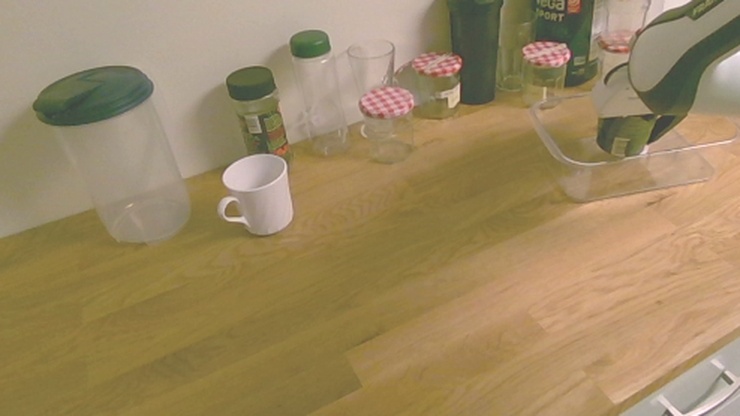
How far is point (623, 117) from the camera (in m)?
0.78
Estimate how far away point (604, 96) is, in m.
0.72
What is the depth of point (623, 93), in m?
0.71
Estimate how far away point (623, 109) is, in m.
0.75
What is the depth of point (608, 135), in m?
0.82
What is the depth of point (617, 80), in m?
0.70
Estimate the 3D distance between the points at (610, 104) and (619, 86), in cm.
3.2
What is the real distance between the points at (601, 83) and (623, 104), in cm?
3.9
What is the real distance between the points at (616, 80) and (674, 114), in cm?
14.7
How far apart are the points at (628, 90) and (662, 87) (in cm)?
16.4
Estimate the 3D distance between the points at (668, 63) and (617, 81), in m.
0.17
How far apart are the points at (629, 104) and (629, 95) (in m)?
0.02
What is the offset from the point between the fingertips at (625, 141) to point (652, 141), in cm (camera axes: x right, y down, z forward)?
3.7, 0.1, -0.9
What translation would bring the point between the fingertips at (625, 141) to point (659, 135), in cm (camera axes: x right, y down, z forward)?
4.1, -0.7, -2.4
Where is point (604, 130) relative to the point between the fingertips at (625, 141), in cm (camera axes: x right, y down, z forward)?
-4.0, -1.3, -3.0
